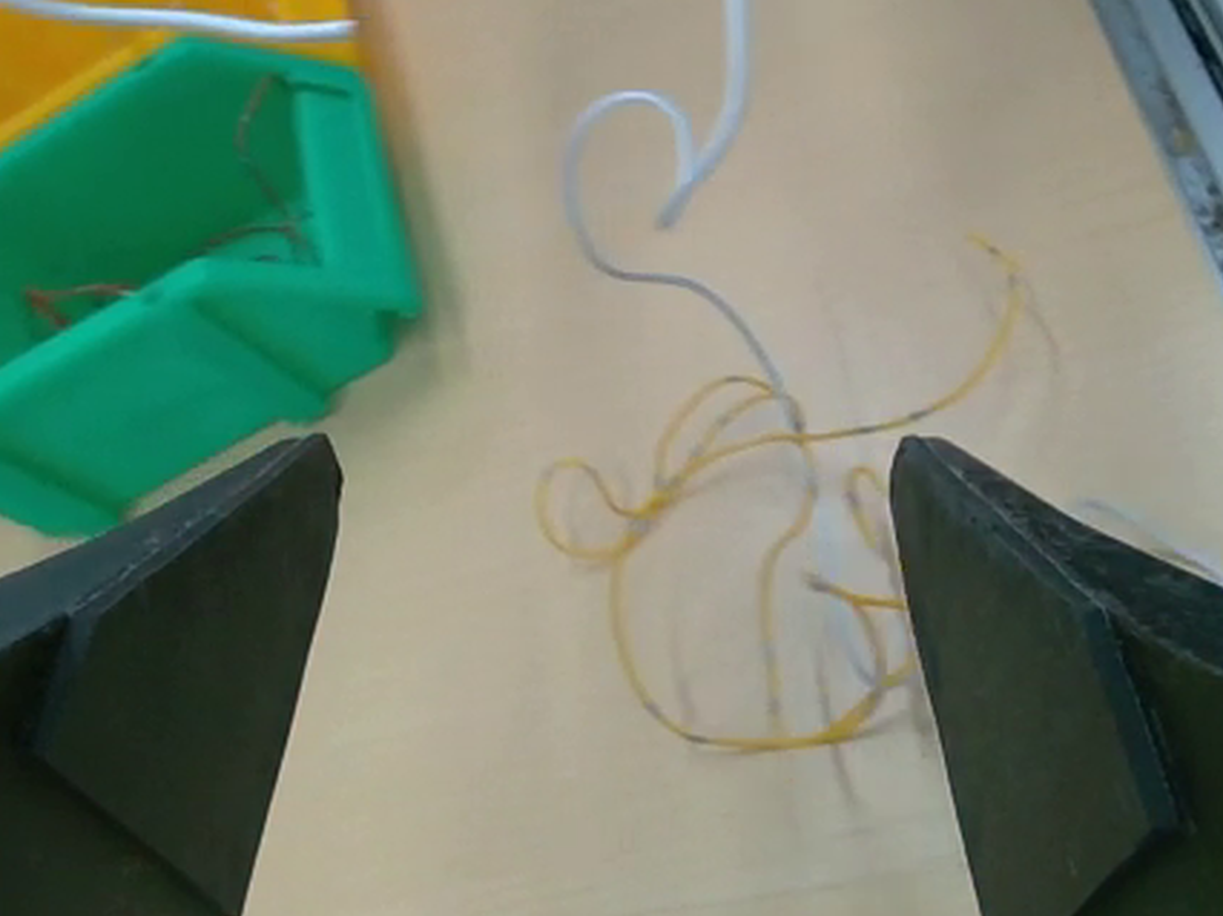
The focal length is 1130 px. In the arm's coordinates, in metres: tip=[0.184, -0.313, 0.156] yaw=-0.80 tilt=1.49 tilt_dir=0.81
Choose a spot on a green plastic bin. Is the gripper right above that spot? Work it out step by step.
Green plastic bin: pixel (124, 225)
Going straight down, the gripper lands at: (897, 720)
Error right in the picture ~ -0.267 m
Error up in the picture ~ 0.209 m
Picture right, in the arm's axes = (cos(yaw), sin(yaw)) = (cos(-0.80), sin(-0.80)) = (0.697, -0.717)
Picture up, in the arm's axes = (-sin(yaw), cos(yaw)) = (0.717, 0.697)
Move = error right * picture right + error up * picture up = -0.267 * (0.697, -0.717) + 0.209 * (0.717, 0.697) = (-0.036, 0.337) m
New position = tip + move = (0.184, -0.313) + (-0.036, 0.337) = (0.148, 0.024) m
Distance to move = sqrt((-0.036)**2 + 0.337**2) = 0.339 m
Lined up (within 0.02 m)? 0.339 >= 0.02, so no
